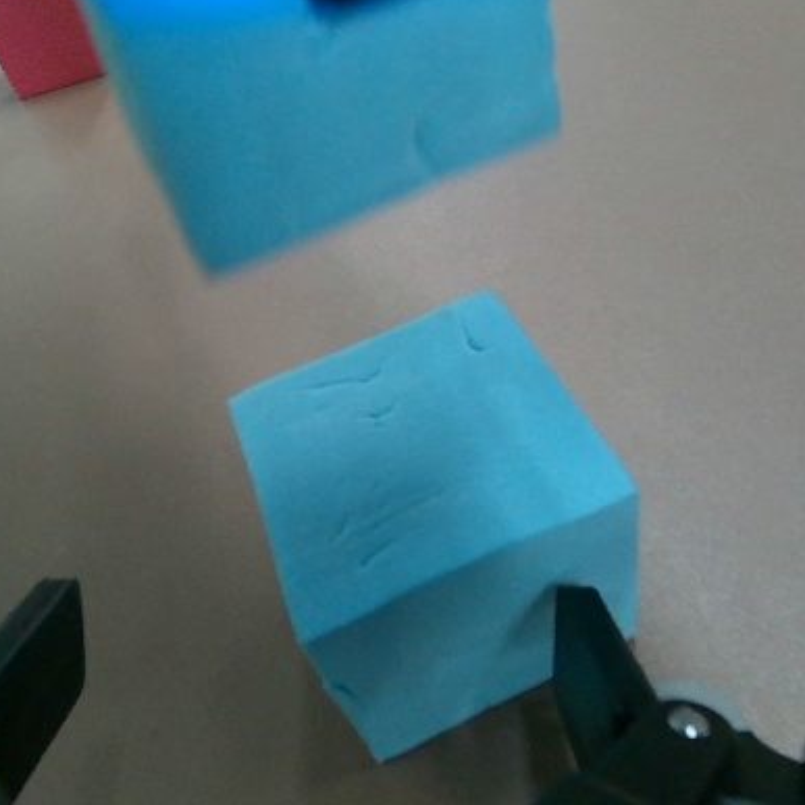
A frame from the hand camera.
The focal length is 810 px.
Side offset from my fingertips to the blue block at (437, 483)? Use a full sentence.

Relative to the jaws, the side-to-side position of the blue block at (437, 483) is 2.1 centimeters to the right.

